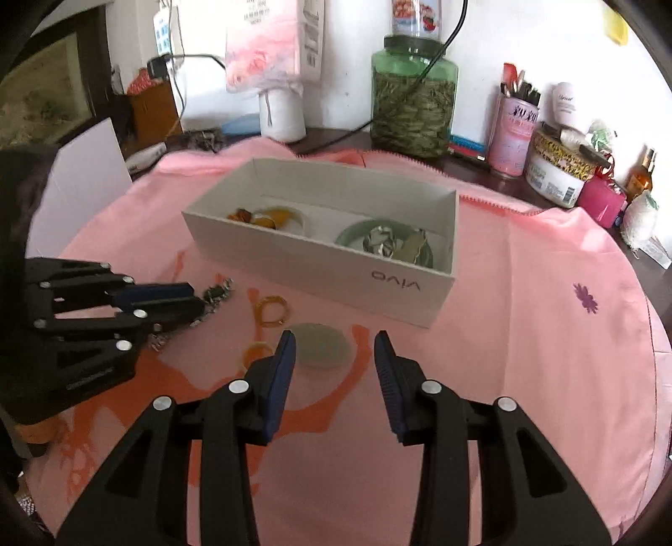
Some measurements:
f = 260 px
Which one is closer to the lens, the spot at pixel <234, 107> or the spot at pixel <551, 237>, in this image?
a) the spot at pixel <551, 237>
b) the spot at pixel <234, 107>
a) the spot at pixel <551, 237>
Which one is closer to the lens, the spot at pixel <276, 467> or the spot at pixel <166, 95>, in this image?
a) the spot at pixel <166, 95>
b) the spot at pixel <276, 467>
b) the spot at pixel <276, 467>
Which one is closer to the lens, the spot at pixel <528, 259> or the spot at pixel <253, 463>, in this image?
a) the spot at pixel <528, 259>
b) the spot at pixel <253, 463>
b) the spot at pixel <253, 463>
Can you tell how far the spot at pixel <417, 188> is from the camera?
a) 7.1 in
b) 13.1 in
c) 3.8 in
a) 7.1 in
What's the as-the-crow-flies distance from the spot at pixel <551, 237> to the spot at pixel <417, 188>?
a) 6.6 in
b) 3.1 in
a) 6.6 in
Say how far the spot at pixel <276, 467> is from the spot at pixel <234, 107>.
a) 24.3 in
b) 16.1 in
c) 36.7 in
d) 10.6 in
a) 24.3 in
